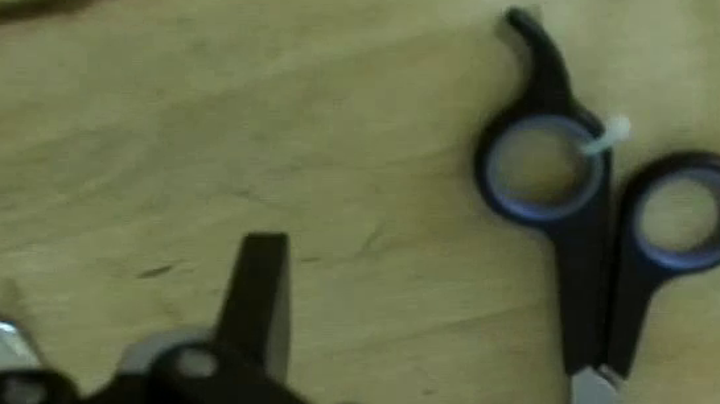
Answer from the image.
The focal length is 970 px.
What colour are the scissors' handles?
Black with bluish-purple inner rings
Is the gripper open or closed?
It's hard to tell, because only part of the gripper is in view.
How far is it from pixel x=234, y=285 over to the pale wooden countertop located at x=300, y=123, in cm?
7.5 cm
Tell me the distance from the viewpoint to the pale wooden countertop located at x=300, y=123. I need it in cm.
20.7 cm
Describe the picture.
A blurry view of a pair of scissors lying on a wooden surface, with part of a gripper at the lower left.
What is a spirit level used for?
It is used to check whether a surface is perfectly horizontal or vertical.
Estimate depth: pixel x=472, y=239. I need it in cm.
22.0 cm
